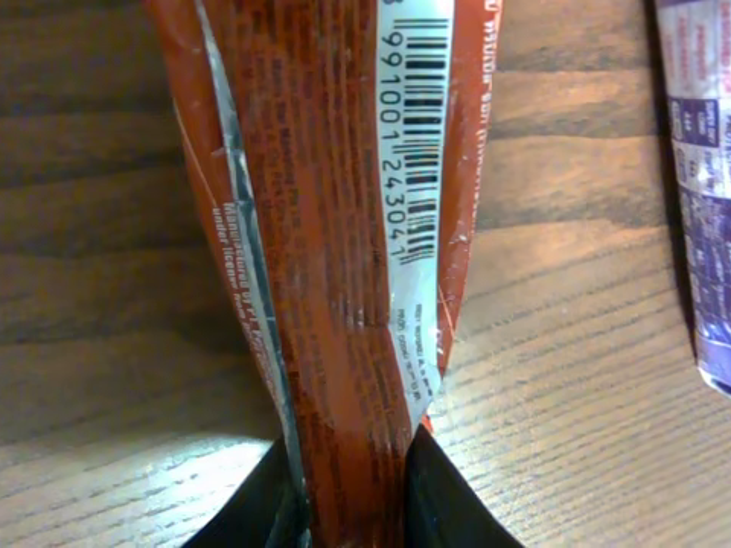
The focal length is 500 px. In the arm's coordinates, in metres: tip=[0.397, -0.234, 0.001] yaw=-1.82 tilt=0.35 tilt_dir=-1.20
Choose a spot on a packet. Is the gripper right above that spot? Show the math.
Packet: pixel (334, 90)
Where the gripper would land: (343, 450)
Offset right in the picture ≈ -0.006 m
Offset up in the picture ≈ 0.064 m
Picture right, in the arm's axes = (cos(yaw), sin(yaw)) = (cos(-1.82), sin(-1.82)) = (-0.247, -0.969)
Picture up, in the arm's axes = (-sin(yaw), cos(yaw)) = (0.969, -0.247)
Move = offset right × picture right + offset up × picture up = -0.006 × (-0.247, -0.969) + 0.064 × (0.969, -0.247) = (0.063, -0.010) m
Target = tip + move = (0.397, -0.234) + (0.063, -0.010) = (0.460, -0.244) m
Distance to move = √(0.063² + (-0.010)²) = 0.064 m
Lined up (within 0.02 m)? 0.064 ≥ 0.02, so no
